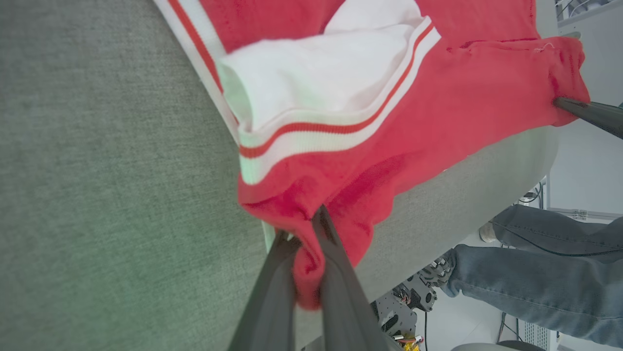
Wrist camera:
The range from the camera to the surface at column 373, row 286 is 0.184 metres.
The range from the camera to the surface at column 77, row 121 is 0.094 metres.
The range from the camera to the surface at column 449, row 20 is 0.200 metres.
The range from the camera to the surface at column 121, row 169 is 0.101 metres.
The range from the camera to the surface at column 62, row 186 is 0.092 metres.
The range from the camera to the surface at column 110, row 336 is 0.103 metres.
